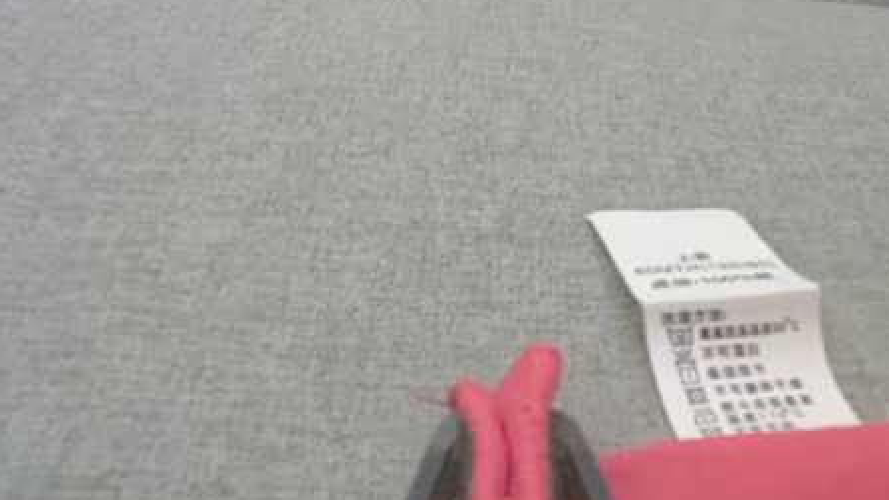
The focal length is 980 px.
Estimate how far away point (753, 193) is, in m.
0.168
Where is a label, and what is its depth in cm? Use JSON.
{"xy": [737, 356], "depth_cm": 13.4}
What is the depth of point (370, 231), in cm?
15.4
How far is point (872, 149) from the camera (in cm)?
18.3
